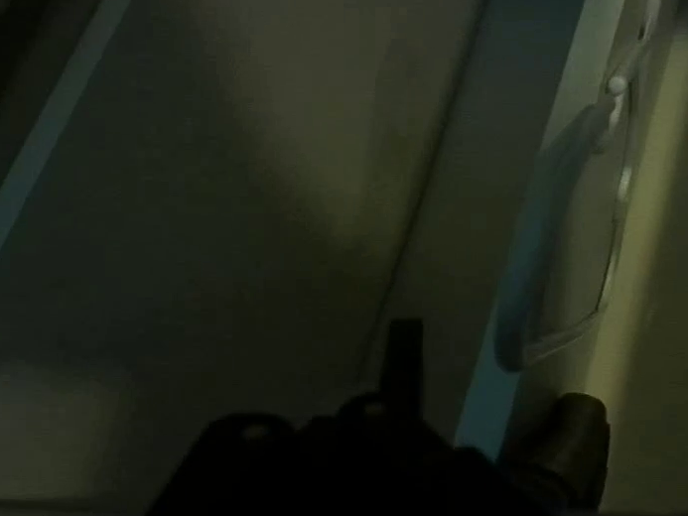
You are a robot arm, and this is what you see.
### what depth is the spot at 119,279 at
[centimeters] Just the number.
33.4

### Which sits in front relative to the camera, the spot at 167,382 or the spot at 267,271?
spot at 167,382

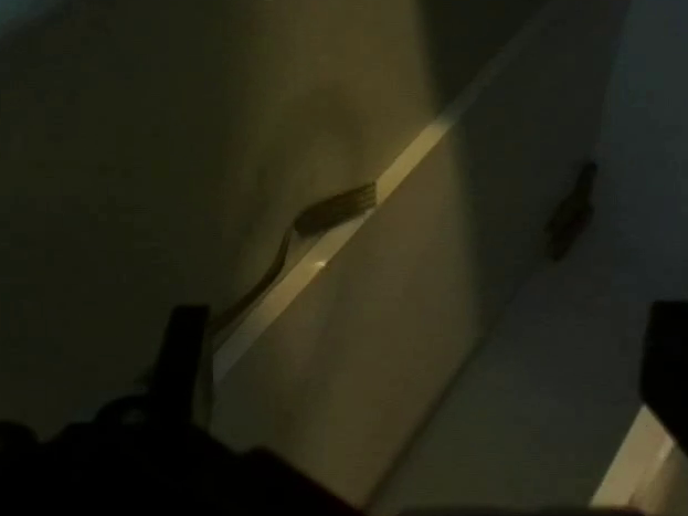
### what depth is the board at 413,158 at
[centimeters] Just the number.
49.7

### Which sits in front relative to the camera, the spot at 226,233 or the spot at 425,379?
spot at 226,233

